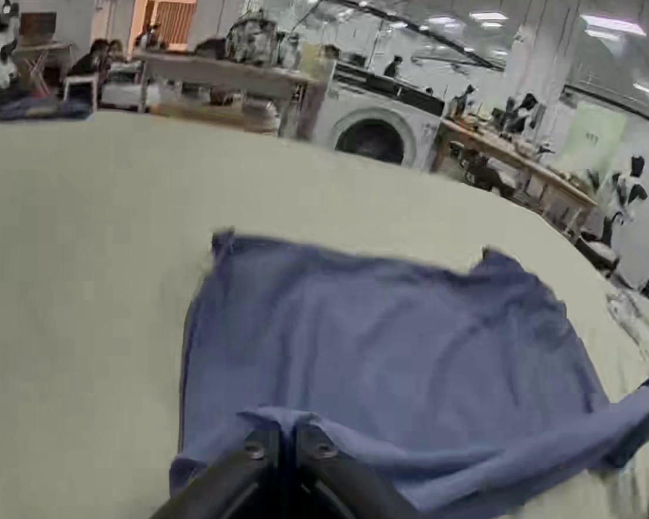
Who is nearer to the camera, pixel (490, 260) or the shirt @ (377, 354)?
the shirt @ (377, 354)

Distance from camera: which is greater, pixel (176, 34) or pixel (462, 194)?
pixel (176, 34)

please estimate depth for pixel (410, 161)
164.1cm

